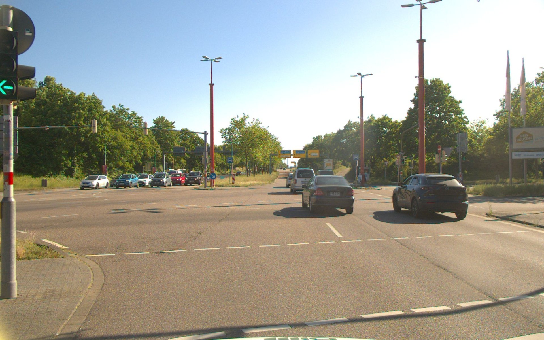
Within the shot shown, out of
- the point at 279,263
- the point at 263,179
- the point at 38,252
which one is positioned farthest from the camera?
the point at 263,179

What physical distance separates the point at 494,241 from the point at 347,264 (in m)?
4.83

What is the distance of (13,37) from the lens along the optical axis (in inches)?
216

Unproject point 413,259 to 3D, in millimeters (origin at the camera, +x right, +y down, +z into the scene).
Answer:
(2514, 1620, 8385)

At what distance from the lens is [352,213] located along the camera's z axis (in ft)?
57.3

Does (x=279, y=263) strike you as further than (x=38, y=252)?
No

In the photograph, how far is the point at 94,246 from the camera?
31.8 feet

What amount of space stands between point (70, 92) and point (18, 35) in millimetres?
64269

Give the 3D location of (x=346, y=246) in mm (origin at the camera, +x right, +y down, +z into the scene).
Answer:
(1492, 1631, 9813)

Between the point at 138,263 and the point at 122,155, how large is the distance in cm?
7162

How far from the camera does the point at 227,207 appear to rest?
1992 centimetres

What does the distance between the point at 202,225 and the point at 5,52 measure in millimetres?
8548

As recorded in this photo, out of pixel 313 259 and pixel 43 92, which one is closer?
pixel 313 259

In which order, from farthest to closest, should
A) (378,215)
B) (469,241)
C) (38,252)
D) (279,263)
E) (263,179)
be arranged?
(263,179) > (378,215) > (469,241) > (38,252) > (279,263)

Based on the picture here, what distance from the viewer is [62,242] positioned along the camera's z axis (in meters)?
10.2

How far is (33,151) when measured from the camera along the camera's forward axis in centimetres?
6030

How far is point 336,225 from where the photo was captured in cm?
1377

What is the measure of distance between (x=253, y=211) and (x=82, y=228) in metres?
6.93

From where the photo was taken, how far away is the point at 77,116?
2392 inches

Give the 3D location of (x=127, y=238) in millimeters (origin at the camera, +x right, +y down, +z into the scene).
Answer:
(-3497, 1611, 10773)

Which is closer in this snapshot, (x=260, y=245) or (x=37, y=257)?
(x=37, y=257)

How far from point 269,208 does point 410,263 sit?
1206 centimetres

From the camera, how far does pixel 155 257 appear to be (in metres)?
8.47
